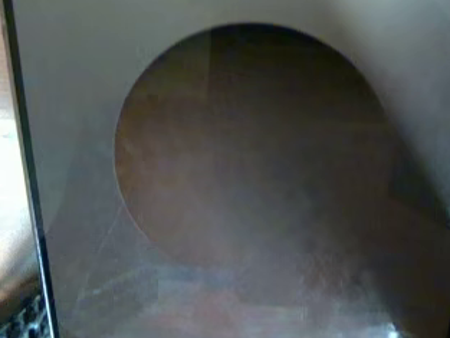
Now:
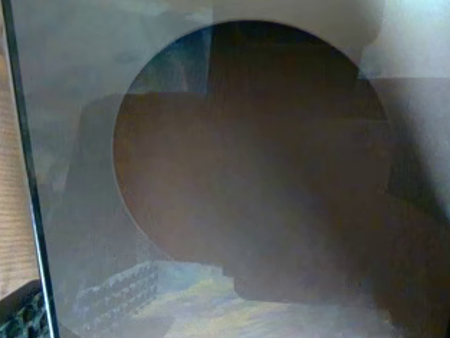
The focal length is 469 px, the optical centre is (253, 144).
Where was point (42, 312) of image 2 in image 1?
on the gripper
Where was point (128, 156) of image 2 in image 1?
moved
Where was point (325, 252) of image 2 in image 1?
moved
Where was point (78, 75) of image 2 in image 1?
moved
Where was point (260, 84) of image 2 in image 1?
moved
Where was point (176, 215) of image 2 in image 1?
moved
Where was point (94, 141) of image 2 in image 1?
moved
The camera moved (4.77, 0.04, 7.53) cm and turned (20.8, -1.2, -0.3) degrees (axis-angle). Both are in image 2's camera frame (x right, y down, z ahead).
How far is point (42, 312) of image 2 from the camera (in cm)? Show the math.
Match in image 1: it moves with the camera, so can't triangulate
Depth by eye ≈ 9.0 cm
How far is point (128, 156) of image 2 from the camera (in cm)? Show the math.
Match in image 1: it moved, so can't triangulate
Depth by eye ≈ 7.9 cm
